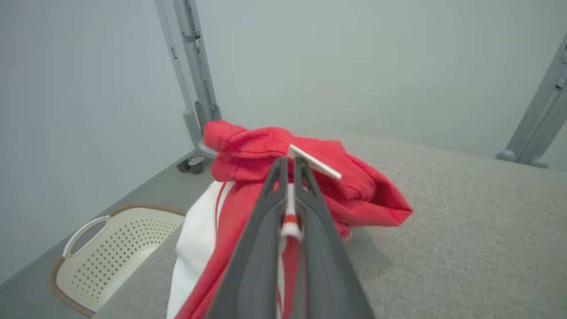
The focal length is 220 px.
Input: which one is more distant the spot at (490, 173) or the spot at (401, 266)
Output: the spot at (490, 173)
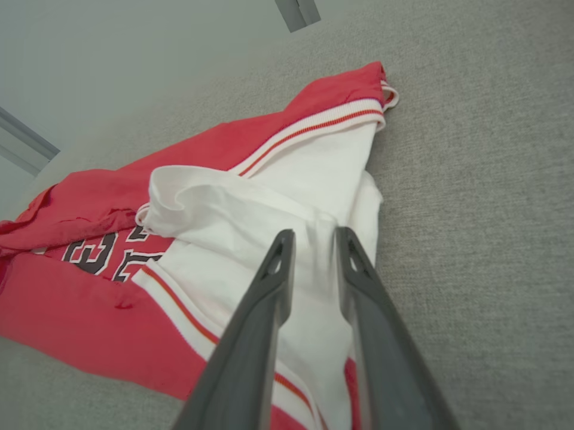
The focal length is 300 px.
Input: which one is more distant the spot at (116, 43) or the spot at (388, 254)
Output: the spot at (116, 43)
